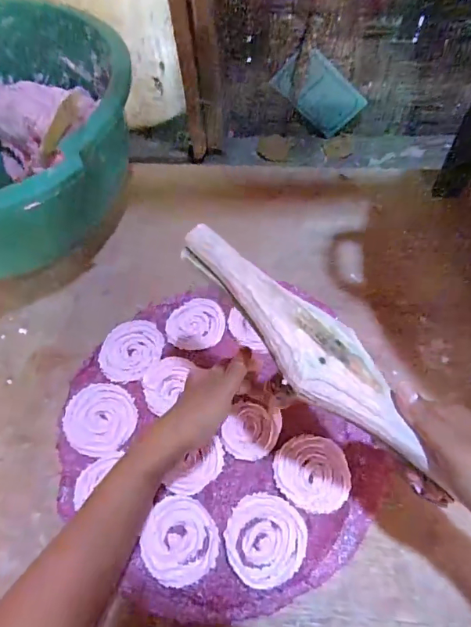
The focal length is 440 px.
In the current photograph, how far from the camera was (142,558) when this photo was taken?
0.424m

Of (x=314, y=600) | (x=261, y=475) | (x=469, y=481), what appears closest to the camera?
(x=469, y=481)

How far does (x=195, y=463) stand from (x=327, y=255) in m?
0.343

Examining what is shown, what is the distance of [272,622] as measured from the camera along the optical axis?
40.3 cm

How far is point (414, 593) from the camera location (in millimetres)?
408

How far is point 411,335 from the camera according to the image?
56.5cm

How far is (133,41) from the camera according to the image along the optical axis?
2.315 ft

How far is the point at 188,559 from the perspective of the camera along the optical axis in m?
0.424

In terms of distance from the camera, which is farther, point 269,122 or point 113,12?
point 269,122

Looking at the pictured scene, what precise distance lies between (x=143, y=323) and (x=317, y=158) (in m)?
0.522

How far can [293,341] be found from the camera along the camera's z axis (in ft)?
1.111

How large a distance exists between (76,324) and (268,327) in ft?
1.136

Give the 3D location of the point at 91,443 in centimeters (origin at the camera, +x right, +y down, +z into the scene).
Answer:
(-15.9, 14.3, 48.5)

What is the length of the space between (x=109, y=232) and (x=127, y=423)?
299 mm

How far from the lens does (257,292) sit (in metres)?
0.352

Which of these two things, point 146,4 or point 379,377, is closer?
point 379,377

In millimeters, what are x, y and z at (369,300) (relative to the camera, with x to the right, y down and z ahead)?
(183, -18, 603)

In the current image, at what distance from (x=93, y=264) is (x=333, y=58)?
1.765ft

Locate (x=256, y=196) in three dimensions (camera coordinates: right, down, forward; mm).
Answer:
(35, -197, 744)

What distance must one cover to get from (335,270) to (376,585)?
0.373 metres

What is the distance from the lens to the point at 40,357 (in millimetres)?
561

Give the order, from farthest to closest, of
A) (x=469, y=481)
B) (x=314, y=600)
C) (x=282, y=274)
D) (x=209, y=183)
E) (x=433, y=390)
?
1. (x=209, y=183)
2. (x=282, y=274)
3. (x=433, y=390)
4. (x=314, y=600)
5. (x=469, y=481)

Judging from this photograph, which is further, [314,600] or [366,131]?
[366,131]
